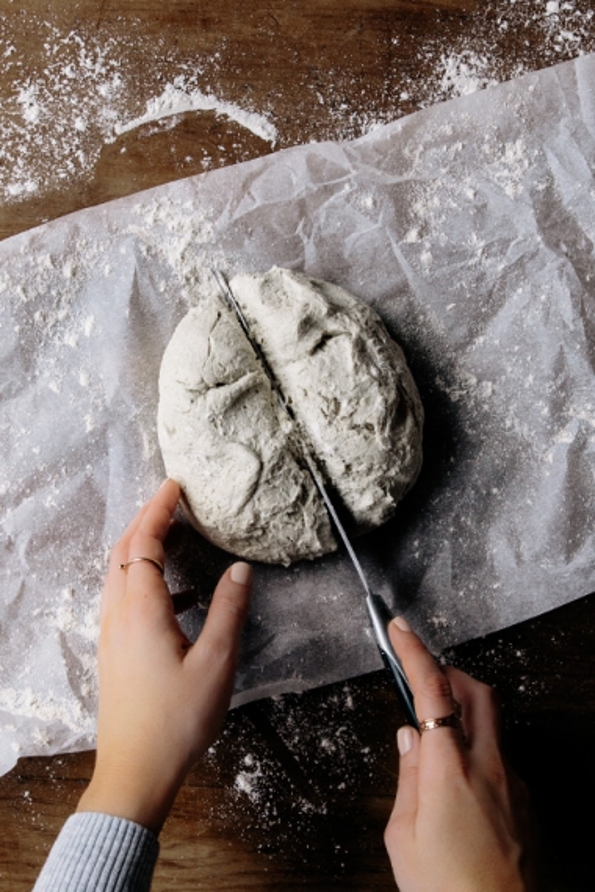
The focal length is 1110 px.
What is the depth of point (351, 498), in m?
0.623
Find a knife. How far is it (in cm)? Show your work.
Pixel: (373, 601)
Opposite edges: (213, 266), (417, 726)
Apparent size = sqrt((417 - 213)**2 + (726 - 266)**2) = 503 px
Physical size ~ 27.3 cm
Depth = focal length * physical size / apparent size = 1110 * 27.3 / 503 = 60.2 cm
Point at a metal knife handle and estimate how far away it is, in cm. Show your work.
Pixel: (390, 654)
Opposite edges: (370, 593), (418, 730)
Apparent size = sqrt((418 - 370)**2 + (730 - 593)**2) = 145 px
Physical size ~ 7.8 cm
Depth = focal length * physical size / apparent size = 1110 * 7.8 / 145 = 59.7 cm
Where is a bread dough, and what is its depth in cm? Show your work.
Pixel: (262, 437)
Opposite edges: (277, 268), (290, 562)
Apparent size = sqrt((290 - 277)**2 + (562 - 268)**2) = 294 px
Physical size ~ 16.4 cm
Depth = focal length * physical size / apparent size = 1110 * 16.4 / 294 = 61.9 cm
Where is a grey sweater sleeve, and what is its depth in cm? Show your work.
Pixel: (99, 856)
Opposite edges: (44, 866), (158, 847)
Apparent size = sqrt((158 - 44)**2 + (866 - 847)**2) = 116 px
Physical size ~ 5.9 cm
Depth = focal length * physical size / apparent size = 1110 * 5.9 / 116 = 56.5 cm
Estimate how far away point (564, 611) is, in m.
0.665
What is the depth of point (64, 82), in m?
0.691
